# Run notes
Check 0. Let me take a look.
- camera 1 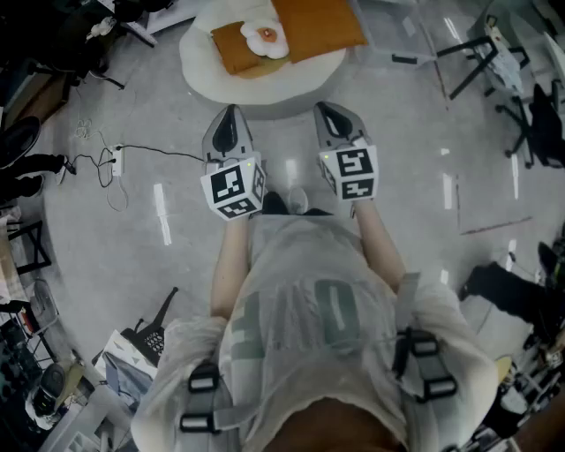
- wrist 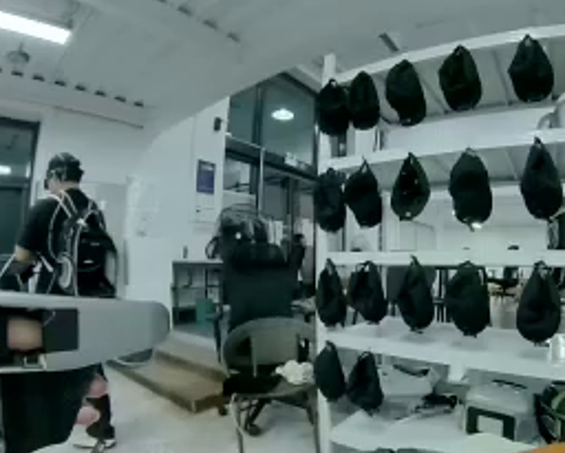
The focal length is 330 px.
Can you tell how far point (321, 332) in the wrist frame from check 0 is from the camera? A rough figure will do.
about 146 centimetres
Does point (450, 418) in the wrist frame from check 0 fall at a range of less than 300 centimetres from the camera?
yes
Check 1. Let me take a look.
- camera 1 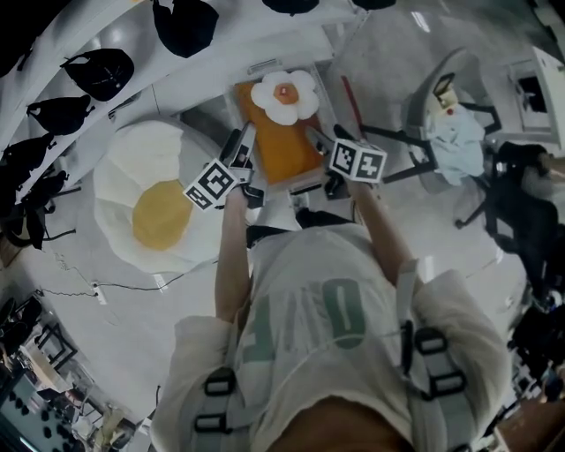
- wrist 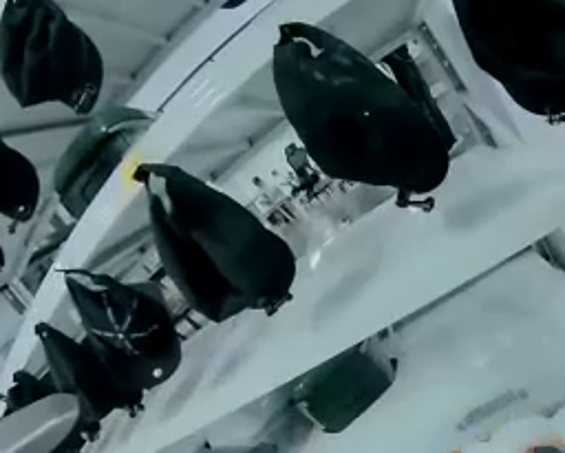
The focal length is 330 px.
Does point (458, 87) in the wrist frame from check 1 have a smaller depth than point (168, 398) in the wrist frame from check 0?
yes
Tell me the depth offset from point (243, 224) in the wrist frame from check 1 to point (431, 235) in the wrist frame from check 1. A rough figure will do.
about 9 centimetres
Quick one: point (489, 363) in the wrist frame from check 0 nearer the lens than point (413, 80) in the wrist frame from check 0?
yes
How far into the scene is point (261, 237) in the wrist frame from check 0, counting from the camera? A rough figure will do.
about 483 centimetres
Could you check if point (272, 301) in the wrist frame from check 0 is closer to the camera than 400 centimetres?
yes
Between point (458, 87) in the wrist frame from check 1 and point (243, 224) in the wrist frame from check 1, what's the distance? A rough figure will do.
about 78 centimetres
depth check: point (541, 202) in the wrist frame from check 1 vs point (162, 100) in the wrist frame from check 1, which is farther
point (162, 100) in the wrist frame from check 1
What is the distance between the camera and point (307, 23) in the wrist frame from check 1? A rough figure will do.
about 40 centimetres
